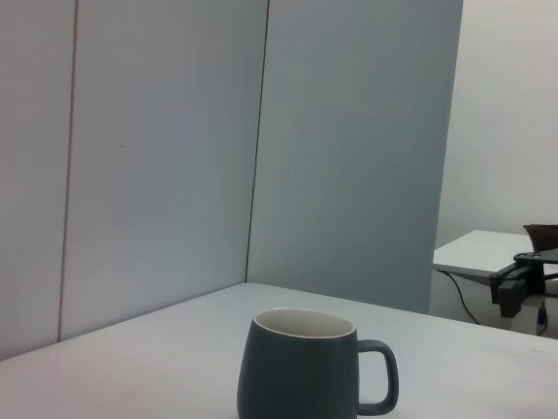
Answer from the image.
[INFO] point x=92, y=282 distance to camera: 0.656 metres
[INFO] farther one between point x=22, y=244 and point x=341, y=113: point x=341, y=113
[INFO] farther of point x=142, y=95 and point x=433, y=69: point x=433, y=69
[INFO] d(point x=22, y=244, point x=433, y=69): 0.776 metres
